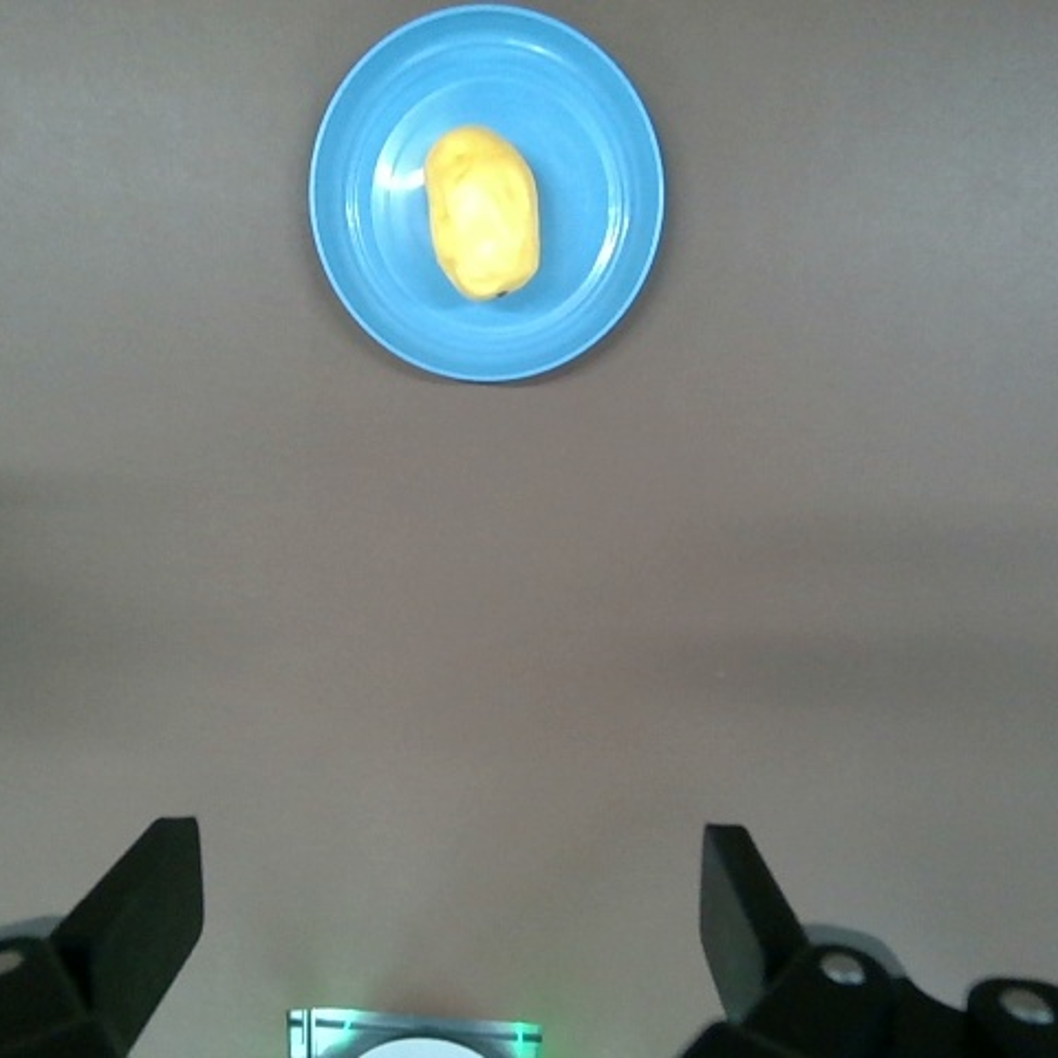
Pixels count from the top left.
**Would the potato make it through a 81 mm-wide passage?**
yes

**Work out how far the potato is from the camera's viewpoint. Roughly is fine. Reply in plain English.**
The distance from the camera to the potato comes out to 451 mm.

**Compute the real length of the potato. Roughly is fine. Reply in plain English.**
End to end, the potato spans about 89 mm.

